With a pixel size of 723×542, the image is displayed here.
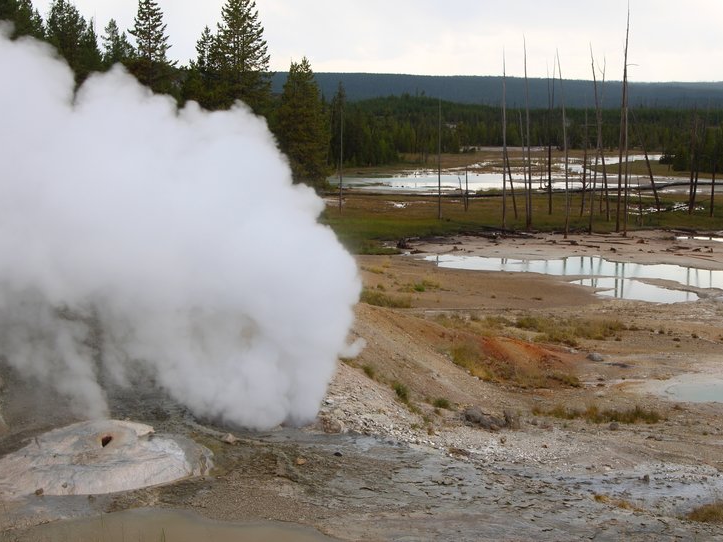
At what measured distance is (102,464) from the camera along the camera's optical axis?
35.0 feet

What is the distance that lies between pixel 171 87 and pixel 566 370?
46545 millimetres

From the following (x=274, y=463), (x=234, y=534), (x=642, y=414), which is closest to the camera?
(x=234, y=534)

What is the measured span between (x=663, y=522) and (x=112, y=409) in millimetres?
7379

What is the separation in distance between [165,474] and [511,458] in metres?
4.84

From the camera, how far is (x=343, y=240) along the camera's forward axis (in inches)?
2036

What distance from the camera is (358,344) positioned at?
56.5 ft

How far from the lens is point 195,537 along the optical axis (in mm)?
9353

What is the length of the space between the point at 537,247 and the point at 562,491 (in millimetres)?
40338

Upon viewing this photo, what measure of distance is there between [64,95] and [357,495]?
743cm

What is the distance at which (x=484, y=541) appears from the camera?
9359 millimetres

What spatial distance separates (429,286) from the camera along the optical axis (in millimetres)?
35467

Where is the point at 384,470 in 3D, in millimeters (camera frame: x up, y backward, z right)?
(-2555, -11453, 295)

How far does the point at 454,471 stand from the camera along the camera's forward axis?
1162cm

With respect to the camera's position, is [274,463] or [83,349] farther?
[83,349]

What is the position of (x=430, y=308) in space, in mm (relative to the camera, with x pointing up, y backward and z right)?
(-1261, -30077, 2322)

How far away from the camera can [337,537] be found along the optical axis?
371 inches

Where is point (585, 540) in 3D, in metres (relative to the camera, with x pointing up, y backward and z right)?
(-2.86, -9.48, 2.37)

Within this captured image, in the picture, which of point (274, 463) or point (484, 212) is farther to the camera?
point (484, 212)

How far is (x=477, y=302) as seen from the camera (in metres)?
32.5

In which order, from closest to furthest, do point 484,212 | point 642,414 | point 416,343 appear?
point 642,414 < point 416,343 < point 484,212

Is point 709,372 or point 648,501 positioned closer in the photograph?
point 648,501

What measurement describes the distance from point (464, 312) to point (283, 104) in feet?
96.0
